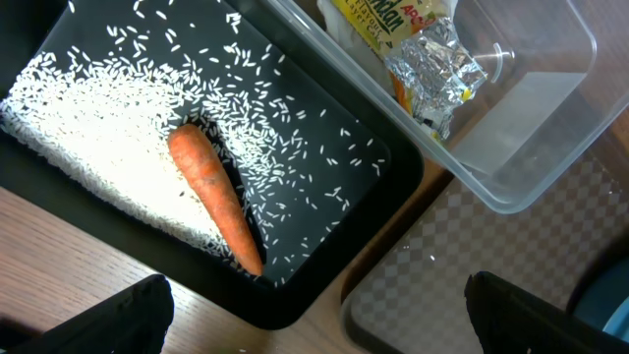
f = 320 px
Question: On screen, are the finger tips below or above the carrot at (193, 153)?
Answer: below

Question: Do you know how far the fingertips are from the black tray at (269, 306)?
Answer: ~202 mm

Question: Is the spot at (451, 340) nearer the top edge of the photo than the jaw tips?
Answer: no

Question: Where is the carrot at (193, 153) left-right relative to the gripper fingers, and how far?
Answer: left by 85 mm

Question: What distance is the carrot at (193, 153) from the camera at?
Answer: ~220 mm

